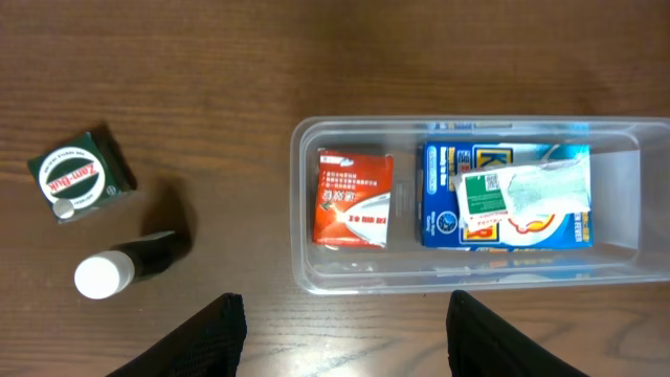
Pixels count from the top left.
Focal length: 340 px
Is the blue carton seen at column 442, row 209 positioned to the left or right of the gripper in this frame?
right
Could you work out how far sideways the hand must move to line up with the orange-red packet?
right by 0.016 meters
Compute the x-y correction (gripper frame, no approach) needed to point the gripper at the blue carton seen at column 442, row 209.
right by 0.101 meters, down by 0.089 meters
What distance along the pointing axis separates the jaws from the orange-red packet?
0.205 meters
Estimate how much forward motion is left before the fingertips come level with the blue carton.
0.214 meters
